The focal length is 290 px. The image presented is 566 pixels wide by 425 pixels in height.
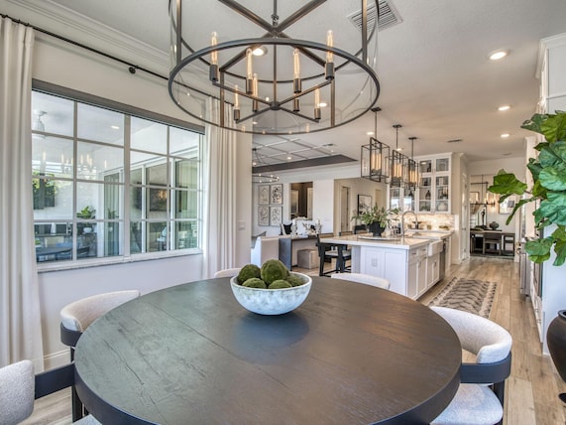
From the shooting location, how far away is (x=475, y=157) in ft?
27.9

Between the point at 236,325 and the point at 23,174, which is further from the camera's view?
the point at 23,174

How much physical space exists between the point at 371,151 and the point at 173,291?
135 inches

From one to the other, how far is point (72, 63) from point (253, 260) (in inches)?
174

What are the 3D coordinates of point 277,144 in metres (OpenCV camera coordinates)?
(-0.14, -1.60, 6.90)

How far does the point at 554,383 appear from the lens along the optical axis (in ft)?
7.77

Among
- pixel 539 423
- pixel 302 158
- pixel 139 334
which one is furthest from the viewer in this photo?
pixel 302 158

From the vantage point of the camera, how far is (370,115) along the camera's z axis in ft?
15.8

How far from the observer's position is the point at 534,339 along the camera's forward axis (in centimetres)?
319

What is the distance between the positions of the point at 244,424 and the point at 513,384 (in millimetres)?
2689

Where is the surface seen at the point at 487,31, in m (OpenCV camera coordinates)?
(1.78, -1.58, 2.60)

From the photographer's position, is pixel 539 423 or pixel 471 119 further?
pixel 471 119

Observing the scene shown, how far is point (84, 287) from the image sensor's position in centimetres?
252

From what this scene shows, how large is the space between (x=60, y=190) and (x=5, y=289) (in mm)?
879

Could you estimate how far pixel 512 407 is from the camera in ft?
6.75

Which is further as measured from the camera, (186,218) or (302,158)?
(302,158)

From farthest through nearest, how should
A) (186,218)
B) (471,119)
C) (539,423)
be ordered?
1. (471,119)
2. (186,218)
3. (539,423)

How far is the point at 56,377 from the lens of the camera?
1.00 m

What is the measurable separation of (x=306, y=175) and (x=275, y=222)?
2135mm

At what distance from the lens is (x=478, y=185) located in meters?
10.1

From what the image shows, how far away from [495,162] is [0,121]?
431 inches

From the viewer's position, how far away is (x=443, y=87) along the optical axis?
3.76 m

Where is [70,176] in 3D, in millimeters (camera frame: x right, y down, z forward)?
(-1878, -320, 2565)
